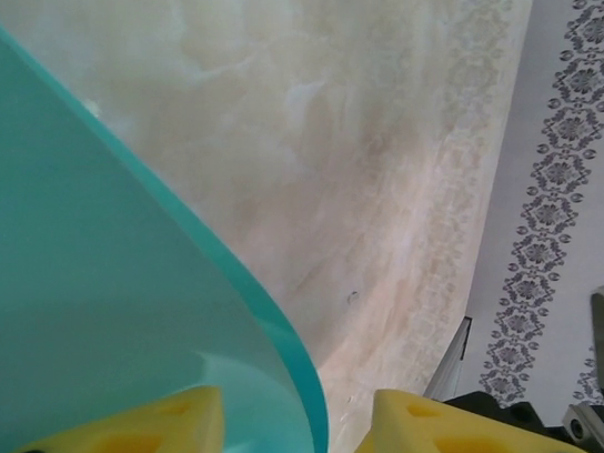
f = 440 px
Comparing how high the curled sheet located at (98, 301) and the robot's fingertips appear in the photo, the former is higher.
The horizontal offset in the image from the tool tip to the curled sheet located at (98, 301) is 3.5 cm to the left.
